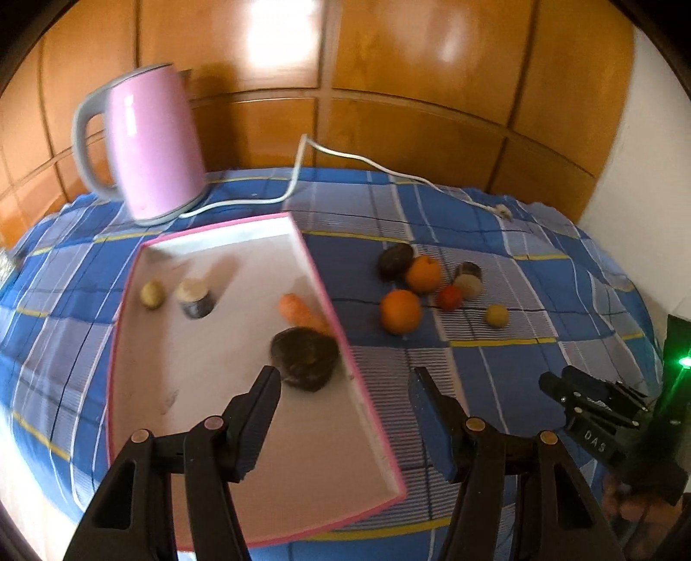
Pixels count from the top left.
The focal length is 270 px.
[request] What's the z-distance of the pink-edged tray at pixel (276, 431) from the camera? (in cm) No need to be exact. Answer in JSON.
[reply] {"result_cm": 16}
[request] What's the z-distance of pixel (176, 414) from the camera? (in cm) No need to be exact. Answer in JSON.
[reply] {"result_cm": 16}
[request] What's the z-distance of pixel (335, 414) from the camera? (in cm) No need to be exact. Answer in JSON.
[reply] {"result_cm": 18}
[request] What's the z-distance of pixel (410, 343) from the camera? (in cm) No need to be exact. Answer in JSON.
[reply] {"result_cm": 23}
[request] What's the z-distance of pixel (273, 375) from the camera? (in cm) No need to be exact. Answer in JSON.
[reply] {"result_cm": 10}
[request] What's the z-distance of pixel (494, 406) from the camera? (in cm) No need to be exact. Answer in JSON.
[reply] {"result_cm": 19}
